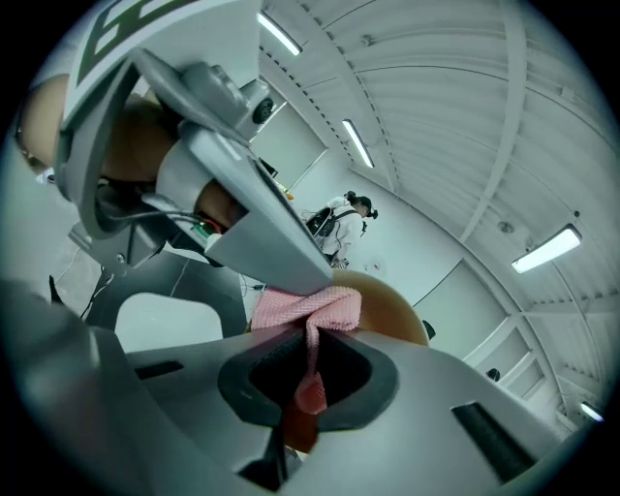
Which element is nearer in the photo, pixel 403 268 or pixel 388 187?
pixel 403 268

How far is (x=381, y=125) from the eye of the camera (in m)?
1.888

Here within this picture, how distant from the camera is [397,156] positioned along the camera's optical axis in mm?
2254

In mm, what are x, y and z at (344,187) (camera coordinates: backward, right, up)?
(-4222, 936, 1853)

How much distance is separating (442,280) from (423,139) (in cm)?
250.0

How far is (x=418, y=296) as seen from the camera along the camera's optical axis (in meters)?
2.448

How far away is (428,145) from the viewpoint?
57.55 inches

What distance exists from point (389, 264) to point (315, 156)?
3514 millimetres

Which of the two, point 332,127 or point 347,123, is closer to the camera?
point 347,123

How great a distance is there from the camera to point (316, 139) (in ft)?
11.443

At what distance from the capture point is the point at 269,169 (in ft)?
10.365

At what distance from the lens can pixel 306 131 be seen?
3.282 m

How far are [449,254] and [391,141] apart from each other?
241.2 centimetres

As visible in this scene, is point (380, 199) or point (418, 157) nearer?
point (418, 157)

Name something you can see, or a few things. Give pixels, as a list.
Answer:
- bowl [389, 306]
- cloth [313, 313]

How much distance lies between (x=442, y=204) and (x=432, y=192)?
310mm

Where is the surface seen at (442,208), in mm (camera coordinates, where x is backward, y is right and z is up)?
(-2248, 2495, 765)

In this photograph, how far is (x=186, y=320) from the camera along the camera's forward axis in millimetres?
308
